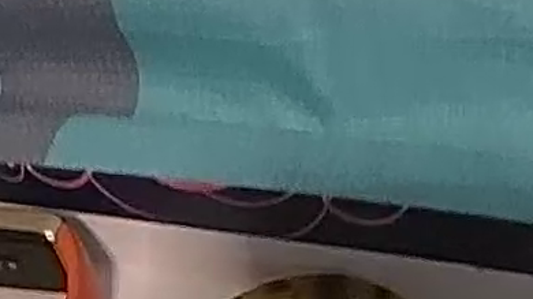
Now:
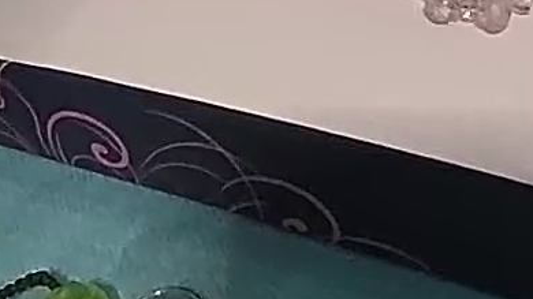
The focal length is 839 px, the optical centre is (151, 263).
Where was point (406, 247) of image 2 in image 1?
out of view
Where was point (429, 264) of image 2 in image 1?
out of view
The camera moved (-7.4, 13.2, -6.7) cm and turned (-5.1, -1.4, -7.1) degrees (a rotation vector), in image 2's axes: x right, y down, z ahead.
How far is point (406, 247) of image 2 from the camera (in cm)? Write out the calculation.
Same point in image 1: out of view, so can't triangulate
Depth ≈ 15.6 cm
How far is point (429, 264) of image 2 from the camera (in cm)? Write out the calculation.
Same point in image 1: out of view, so can't triangulate
Depth ≈ 15.6 cm
